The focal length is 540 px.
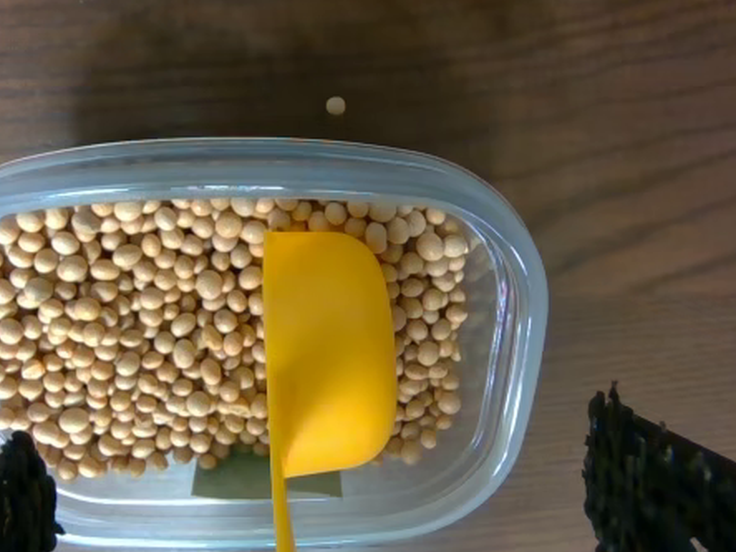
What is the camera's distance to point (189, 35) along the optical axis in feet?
0.546

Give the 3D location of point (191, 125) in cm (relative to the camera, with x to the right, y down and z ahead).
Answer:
(-6.0, -5.2, 17.8)

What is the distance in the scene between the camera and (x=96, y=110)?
0.561ft

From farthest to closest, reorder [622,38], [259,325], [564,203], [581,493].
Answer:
[581,493] → [564,203] → [622,38] → [259,325]

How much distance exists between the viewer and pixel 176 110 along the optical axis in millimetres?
175

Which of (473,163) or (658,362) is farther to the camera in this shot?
(658,362)

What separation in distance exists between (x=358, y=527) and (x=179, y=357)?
75 mm

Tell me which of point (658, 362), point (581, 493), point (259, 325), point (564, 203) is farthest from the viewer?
point (581, 493)

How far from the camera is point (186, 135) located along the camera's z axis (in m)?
0.179

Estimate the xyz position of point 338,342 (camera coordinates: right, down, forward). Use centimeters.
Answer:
(-0.7, 1.6, 12.9)

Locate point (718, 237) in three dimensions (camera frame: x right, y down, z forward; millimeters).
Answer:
(134, -15, 226)

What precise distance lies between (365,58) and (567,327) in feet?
0.447

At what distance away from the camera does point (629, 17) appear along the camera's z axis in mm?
186

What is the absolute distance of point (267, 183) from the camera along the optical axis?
0.119 metres

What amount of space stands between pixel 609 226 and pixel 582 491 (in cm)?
13.9

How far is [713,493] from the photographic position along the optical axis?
76 mm

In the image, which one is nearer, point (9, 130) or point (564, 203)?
point (9, 130)

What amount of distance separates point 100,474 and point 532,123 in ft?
0.609

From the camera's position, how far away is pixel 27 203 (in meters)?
0.114

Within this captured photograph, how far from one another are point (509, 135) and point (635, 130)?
1.77 inches

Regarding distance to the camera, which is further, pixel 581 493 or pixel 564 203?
pixel 581 493

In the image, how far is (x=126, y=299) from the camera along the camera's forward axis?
14.2 centimetres

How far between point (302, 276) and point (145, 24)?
10.2 cm
